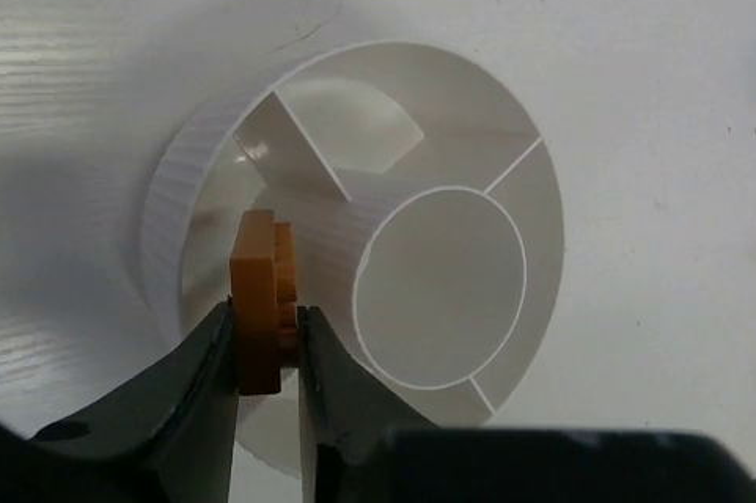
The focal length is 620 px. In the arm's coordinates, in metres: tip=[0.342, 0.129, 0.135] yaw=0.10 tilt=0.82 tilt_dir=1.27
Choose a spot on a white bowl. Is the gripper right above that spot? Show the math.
White bowl: at (175, 206)
Spot straight below the gripper: (268, 317)
Error right in the picture ~ -0.013 m
Error up in the picture ~ 0.023 m
Picture right, in the arm's axes = (cos(yaw), sin(yaw)) = (cos(0.10), sin(0.10)) = (0.995, 0.100)
Picture up, in the arm's axes = (-sin(yaw), cos(yaw)) = (-0.100, 0.995)
Move = error right * picture right + error up * picture up = -0.013 * (0.995, 0.100) + 0.023 * (-0.100, 0.995) = (-0.015, 0.022) m
New position = tip + move = (0.342, 0.129) + (-0.015, 0.022) = (0.327, 0.151) m
Length of the move = sqrt((-0.015)**2 + 0.022**2) = 0.027 m
Lined up (within 0.02 m)? 0.027 >= 0.02, so no
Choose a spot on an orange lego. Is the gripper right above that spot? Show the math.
Orange lego: at (255, 288)
Spot straight below the gripper: (268, 317)
Error right in the picture ~ -0.007 m
Error up in the picture ~ 0.010 m
Picture right, in the arm's axes = (cos(yaw), sin(yaw)) = (cos(0.10), sin(0.10)) = (0.995, 0.100)
Picture up, in the arm's axes = (-sin(yaw), cos(yaw)) = (-0.100, 0.995)
Move = error right * picture right + error up * picture up = -0.007 * (0.995, 0.100) + 0.010 * (-0.100, 0.995) = (-0.008, 0.009) m
New position = tip + move = (0.342, 0.129) + (-0.008, 0.009) = (0.334, 0.138) m
Length of the move = sqrt((-0.008)**2 + 0.009**2) = 0.012 m
Lined up (within 0.02 m)? 0.012 < 0.02, so yes
